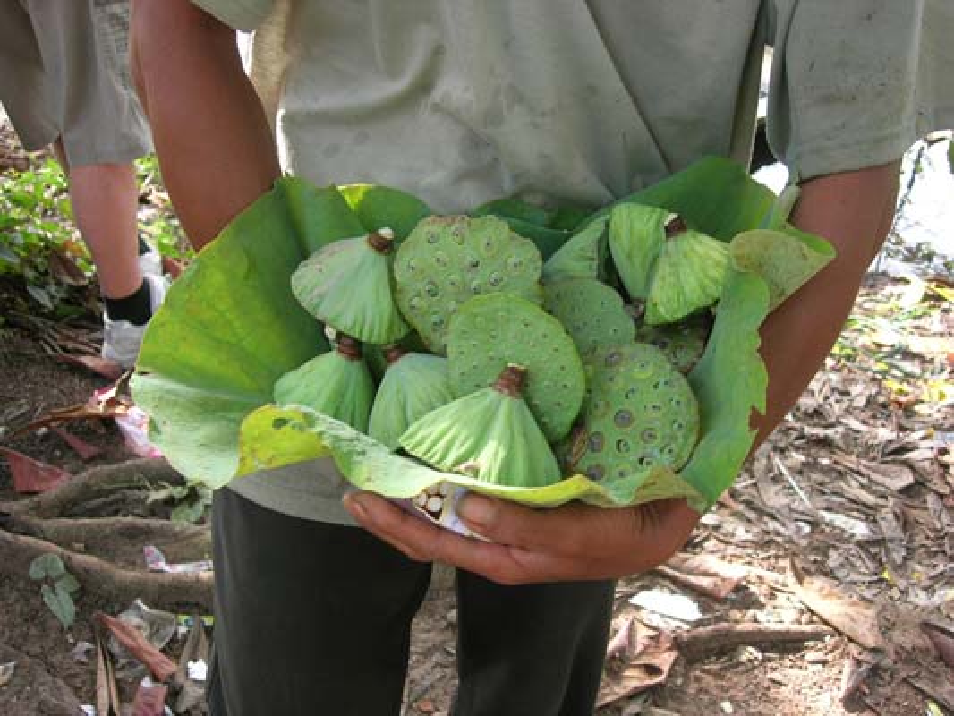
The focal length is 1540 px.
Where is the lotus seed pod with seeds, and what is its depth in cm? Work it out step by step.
Position in the image: (487, 437)
Edges: (410, 426), (548, 444)
Span in the image = √((548 − 410)² + (444 − 426)²) = 139 px
Real span ≈ 9.4 cm
Depth = focal length × real span ÷ span in the image = 1540 × 9.4 ÷ 139 = 104.1 cm
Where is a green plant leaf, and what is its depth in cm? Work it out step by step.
Position in the image: (419, 477)
Edges: (244, 437), (698, 502)
Span in the image = √((698 − 244)² + (502 − 437)²) = 459 px
Real span ≈ 29.6 cm
Depth = focal length × real span ÷ span in the image = 1540 × 29.6 ÷ 459 = 99.3 cm
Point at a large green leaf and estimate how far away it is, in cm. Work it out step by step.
Position in the image: (274, 337)
Edges: (140, 358), (758, 342)
Span in the image = √((758 − 140)² + (358 − 342)²) = 618 px
Real span ≈ 44.7 cm
Depth = focal length × real span ÷ span in the image = 1540 × 44.7 ÷ 618 = 111.4 cm
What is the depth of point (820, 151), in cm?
116.7
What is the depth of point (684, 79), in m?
1.20
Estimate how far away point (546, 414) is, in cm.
108.5
